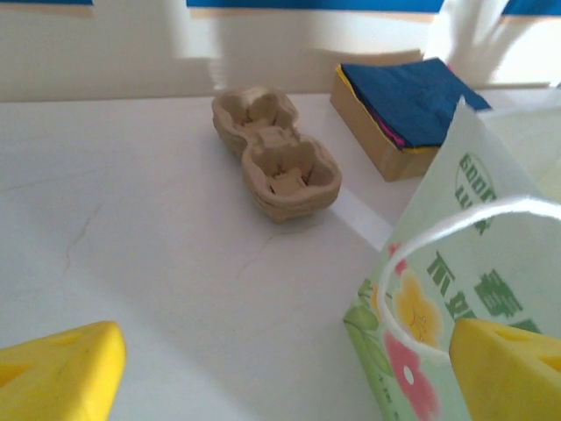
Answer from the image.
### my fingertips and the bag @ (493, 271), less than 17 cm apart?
yep

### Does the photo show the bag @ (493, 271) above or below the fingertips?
above

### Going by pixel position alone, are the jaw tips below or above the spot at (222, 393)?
above

